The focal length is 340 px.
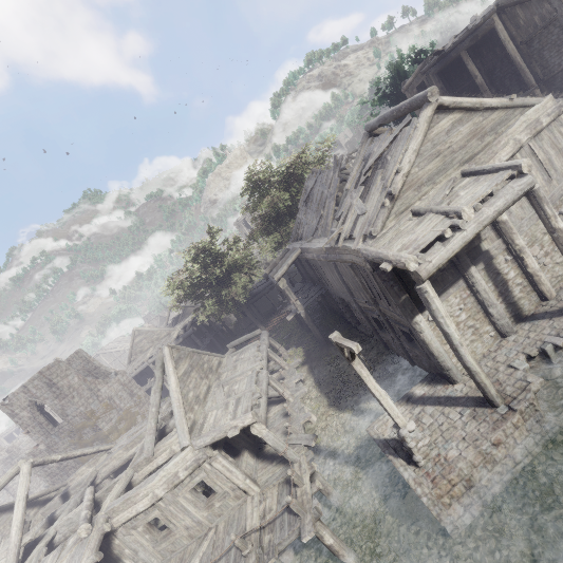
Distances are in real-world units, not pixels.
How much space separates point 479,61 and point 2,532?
137 feet

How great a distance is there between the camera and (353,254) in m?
12.5

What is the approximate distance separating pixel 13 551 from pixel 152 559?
617 cm

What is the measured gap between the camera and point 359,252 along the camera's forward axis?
38.5 feet

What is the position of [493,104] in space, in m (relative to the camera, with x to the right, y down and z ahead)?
(7.33, -6.08, 11.49)

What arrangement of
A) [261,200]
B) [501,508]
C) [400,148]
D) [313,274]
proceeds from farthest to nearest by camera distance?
1. [261,200]
2. [313,274]
3. [400,148]
4. [501,508]

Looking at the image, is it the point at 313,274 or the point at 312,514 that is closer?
the point at 312,514

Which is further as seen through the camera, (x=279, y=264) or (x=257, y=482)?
(x=279, y=264)

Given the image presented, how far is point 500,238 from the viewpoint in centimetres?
1188

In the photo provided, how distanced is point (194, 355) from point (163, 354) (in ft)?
7.32

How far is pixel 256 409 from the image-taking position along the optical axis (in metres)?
13.3

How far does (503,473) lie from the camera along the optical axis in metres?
8.99

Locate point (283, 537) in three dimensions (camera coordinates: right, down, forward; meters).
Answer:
(0.08, 7.87, 10.04)

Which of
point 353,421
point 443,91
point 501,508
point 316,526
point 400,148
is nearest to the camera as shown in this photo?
point 501,508

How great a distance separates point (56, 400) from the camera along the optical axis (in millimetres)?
27344

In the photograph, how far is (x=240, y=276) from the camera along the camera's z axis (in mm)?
29645

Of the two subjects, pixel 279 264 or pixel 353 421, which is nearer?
pixel 353 421

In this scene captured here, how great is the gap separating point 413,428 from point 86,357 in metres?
32.2

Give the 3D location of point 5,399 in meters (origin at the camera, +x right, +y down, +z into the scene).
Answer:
(-21.95, 9.54, 28.01)

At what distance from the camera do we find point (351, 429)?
15035 millimetres

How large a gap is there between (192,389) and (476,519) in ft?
37.9

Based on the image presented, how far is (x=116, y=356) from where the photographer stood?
65394 mm

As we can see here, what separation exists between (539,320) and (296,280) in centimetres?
3141
